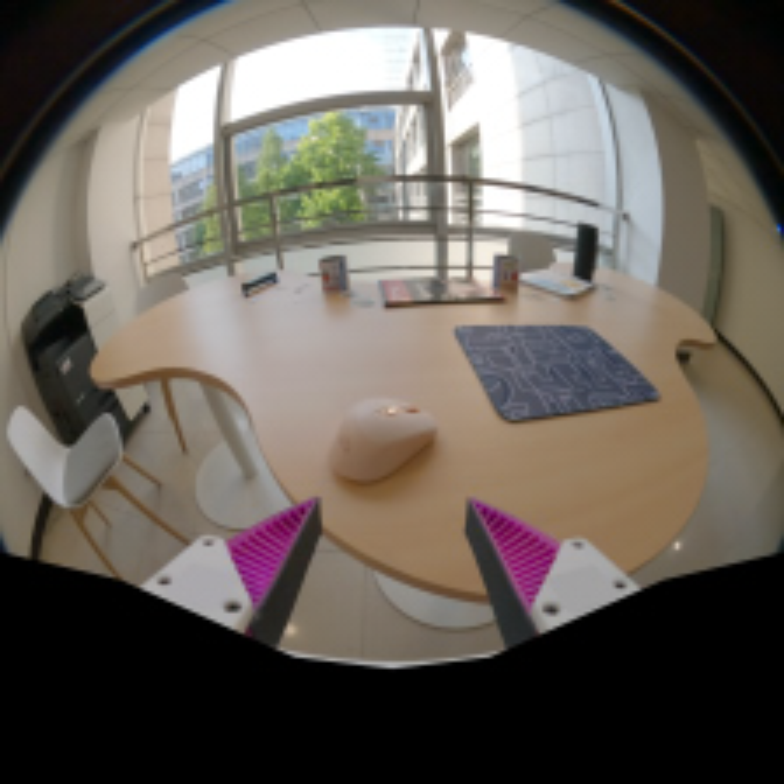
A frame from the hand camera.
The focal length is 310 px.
Quick check: width of the small pale mouse? -> approx. 3 inches
Okay, and how long is the small pale mouse? -> approx. 4 inches
Need depth of the small pale mouse from the camera. -> approx. 11 inches
